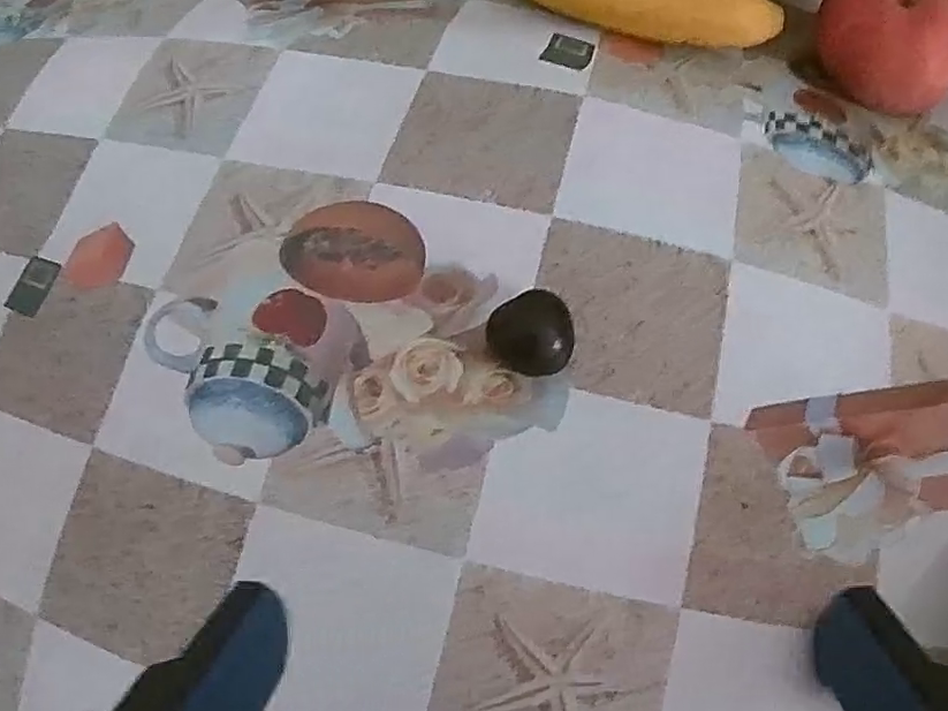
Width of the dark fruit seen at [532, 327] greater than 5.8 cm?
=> no
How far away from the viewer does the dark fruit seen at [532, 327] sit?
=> about 21.6 cm
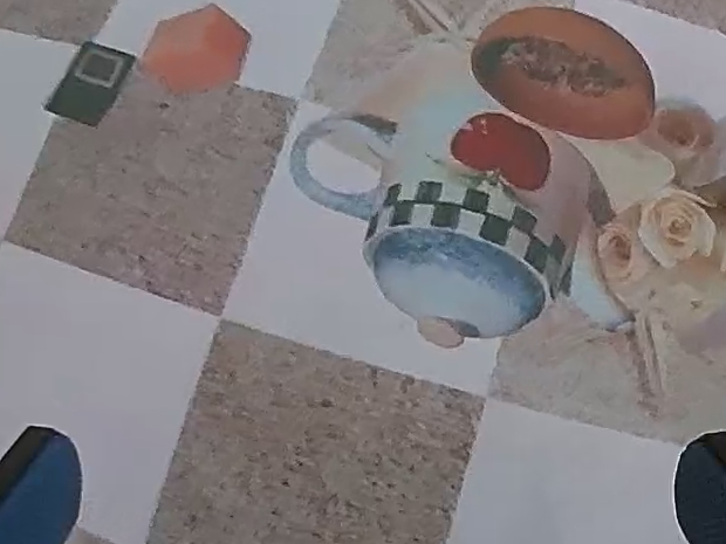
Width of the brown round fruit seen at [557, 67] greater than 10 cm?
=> no
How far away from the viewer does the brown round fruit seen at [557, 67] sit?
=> about 19.6 cm
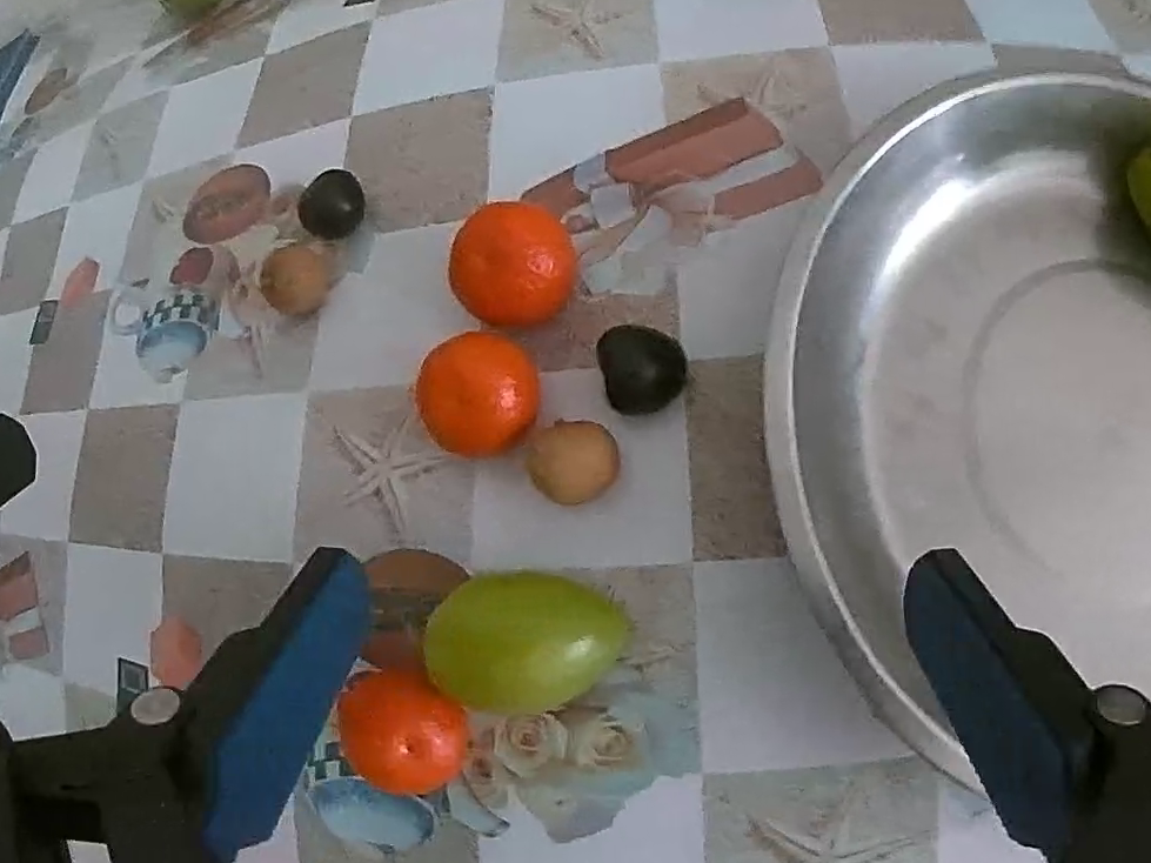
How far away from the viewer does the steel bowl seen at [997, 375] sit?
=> about 20.3 cm
